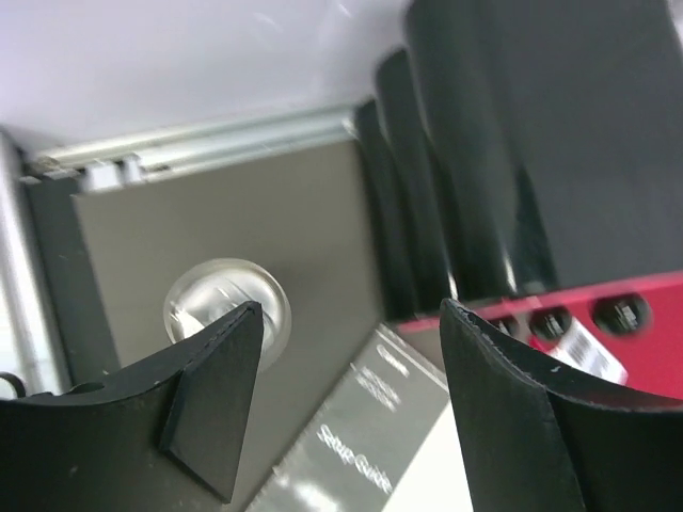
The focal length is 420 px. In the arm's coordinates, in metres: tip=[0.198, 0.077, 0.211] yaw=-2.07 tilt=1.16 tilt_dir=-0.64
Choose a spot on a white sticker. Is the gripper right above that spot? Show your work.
White sticker: at (580, 349)
Spot straight below the gripper: (276, 343)
Gap right in the picture ≈ 0.286 m
Gap up in the picture ≈ 0.000 m
Picture right, in the arm's axes = (cos(yaw), sin(yaw)) = (cos(-2.07), sin(-2.07)) = (-0.479, -0.878)
Picture up, in the arm's axes = (-sin(yaw), cos(yaw)) = (0.878, -0.479)
Move = gap right × picture right + gap up × picture up = 0.286 × (-0.479, -0.878) + 0.000 × (0.878, -0.479) = (-0.137, -0.251) m
Target = tip + move = (0.198, 0.077) + (-0.137, -0.251) = (0.061, -0.174) m
Distance to move = √((-0.137)² + (-0.251)²) = 0.286 m
Lined up (within 0.02 m)? 0.286 ≥ 0.02, so no
